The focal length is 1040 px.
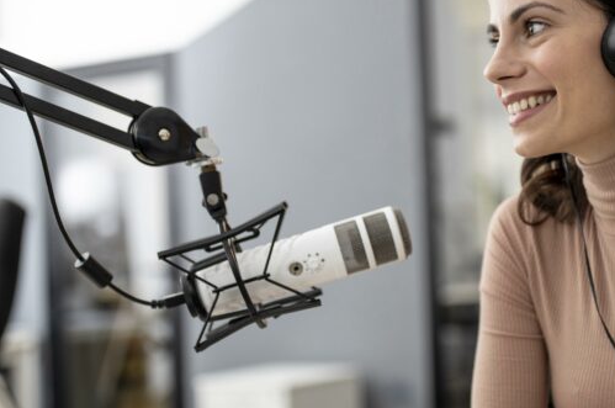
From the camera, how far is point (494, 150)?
13.1 ft

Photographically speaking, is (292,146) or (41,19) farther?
(41,19)

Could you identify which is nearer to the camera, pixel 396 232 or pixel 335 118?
pixel 396 232

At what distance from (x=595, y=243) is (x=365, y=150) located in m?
2.98

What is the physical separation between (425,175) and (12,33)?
102 inches

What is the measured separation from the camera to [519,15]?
50.7 inches

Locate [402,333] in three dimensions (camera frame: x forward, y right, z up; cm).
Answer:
(419, 38, -52)

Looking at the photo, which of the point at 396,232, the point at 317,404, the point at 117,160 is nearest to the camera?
the point at 396,232

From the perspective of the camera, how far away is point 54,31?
5484 millimetres

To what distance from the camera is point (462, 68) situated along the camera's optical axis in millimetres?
4044

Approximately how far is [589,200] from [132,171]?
168 inches

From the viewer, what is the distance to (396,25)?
416 cm

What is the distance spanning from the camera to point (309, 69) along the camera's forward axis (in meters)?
4.55

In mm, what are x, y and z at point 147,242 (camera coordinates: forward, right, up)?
(5367, -817, -195)

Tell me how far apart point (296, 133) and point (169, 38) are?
992mm

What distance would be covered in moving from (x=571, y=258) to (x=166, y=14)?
410cm

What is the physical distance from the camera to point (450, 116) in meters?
4.07

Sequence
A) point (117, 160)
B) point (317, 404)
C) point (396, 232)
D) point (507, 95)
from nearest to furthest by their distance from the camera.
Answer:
1. point (396, 232)
2. point (507, 95)
3. point (317, 404)
4. point (117, 160)

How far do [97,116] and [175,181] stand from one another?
1.85ft

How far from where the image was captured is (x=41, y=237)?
5.61 meters

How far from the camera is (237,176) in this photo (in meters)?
4.91

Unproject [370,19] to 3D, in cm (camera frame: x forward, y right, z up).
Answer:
(427, 26, 76)

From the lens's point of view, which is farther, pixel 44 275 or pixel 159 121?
pixel 44 275
